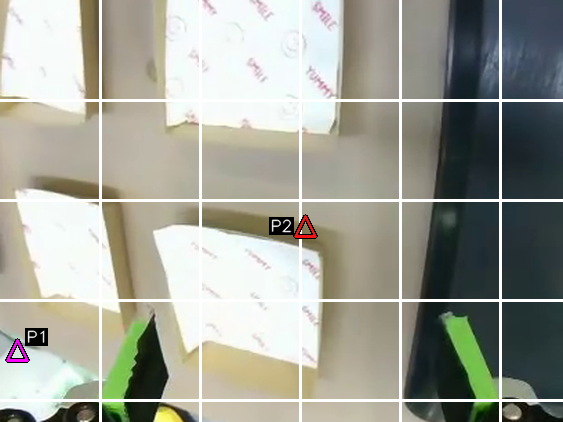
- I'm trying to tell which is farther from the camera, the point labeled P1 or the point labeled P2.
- the point labeled P1
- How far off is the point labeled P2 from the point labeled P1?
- 67.1 centimetres
